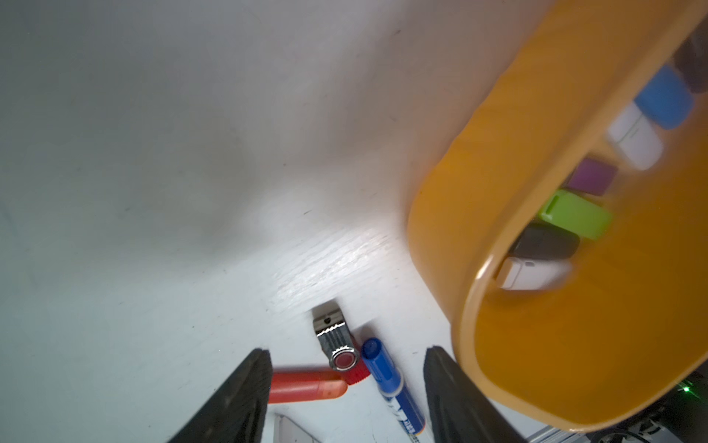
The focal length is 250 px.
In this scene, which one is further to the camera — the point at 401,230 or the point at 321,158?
the point at 401,230

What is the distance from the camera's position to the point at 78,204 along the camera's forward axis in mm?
95

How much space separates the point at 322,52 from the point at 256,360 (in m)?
0.10

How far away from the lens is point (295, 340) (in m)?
0.15

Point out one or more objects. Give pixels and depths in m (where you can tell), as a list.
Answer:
- storage box [478, 172]
- blue marker [386, 377]: 0.152 m

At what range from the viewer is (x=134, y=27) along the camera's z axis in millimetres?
80

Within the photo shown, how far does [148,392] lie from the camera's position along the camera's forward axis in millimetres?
136

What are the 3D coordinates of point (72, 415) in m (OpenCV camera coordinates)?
(-0.148, 0.098, 0.131)

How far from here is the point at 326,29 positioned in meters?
0.09

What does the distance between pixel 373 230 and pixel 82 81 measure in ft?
0.40

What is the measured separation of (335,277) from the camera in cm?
13.4

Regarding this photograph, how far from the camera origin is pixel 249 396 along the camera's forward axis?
7.6cm

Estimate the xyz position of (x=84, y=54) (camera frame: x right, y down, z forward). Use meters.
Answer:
(-0.086, -0.050, 0.080)

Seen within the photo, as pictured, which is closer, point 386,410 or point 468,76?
point 468,76

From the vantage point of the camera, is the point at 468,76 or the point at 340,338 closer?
the point at 468,76

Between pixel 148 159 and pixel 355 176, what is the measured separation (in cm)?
8.2

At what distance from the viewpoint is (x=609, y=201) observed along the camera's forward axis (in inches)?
5.78

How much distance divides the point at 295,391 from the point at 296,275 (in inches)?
2.96
